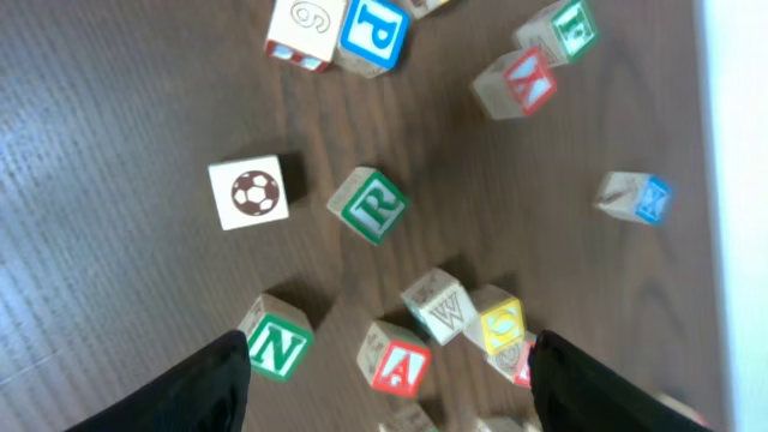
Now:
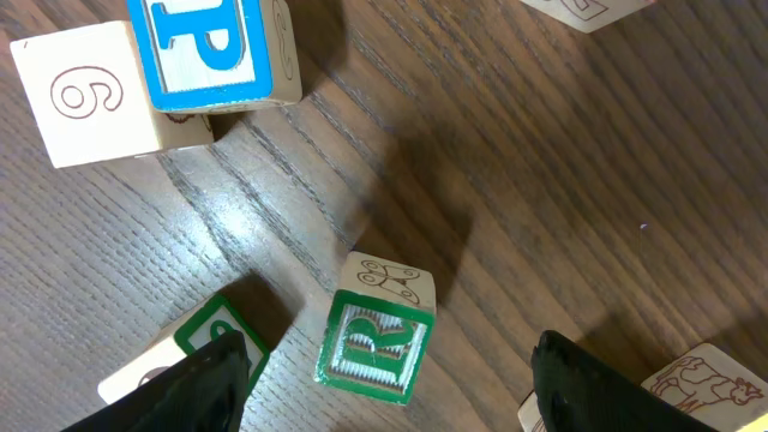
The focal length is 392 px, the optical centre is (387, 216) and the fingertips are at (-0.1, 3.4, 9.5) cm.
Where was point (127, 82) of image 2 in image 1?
[333, 24]
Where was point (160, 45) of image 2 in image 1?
[357, 19]
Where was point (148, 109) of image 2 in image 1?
[336, 41]
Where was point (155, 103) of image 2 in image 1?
[340, 41]
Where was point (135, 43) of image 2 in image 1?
[346, 11]
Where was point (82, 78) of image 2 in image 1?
[312, 9]
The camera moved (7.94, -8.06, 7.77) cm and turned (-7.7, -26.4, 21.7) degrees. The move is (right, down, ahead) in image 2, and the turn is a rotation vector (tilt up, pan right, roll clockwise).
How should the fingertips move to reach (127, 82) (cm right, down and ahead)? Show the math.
Match in image 1: (333, 24)
Lens distortion: small
With the camera's turn undone = (333, 24) rotated by (7.7, 26.4, -21.7) degrees = (431, -44)
Parallax in x = 431 − 127 = 304 px
Pixels from centre = 431 − 387 = 44 px
Depth = (focal length × move right − pixels from centre × move ahead) / parallax = (392 × 7.94 − 44 × 7.77) / 304 = (3112.48 − 341.88) / 304 = 2770.6 / 304 = 9.1 cm
Right of the camera = (x − centre x) × depth / focal length = (127 − 387) × 9.1 / 392 = -6.0 cm
Down from the camera = (y − centre y) × depth / focal length = (82 − 216) × 9.1 / 392 = -3.1 cm
From the fingertips = (right, down, depth) − fingertips = (-6.0, -3.1, 9.1) − (-0.1, 3.4, 9.5) = (-5.9, -6.5, -0.4) cm
Between the fingers? no
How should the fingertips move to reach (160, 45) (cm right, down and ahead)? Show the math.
Match in image 1: (357, 19)
Lens distortion: small
With the camera's turn undone = (357, 19) rotated by (7.7, 26.4, -21.7) degrees = (453, -66)
Parallax in x = 453 − 160 = 293 px
Pixels from centre = 453 − 387 = 66 px
Depth = (focal length × move right − pixels from centre × move ahead) / parallax = (392 × 7.94 − 66 × 7.77) / 293 = (3112.48 − 512.82) / 293 = 2599.66 / 293 = 8.9 cm
Right of the camera = (x − centre x) × depth / focal length = (160 − 387) × 8.9 / 392 = -5.2 cm
Down from the camera = (y − centre y) × depth / focal length = (45 − 216) × 8.9 / 392 = -3.9 cm
From the fingertips = (right, down, depth) − fingertips = (-5.2, -3.9, 8.9) − (-0.1, 3.4, 9.5) = (-5.1, -7.3, -0.6) cm
Between the fingers? no
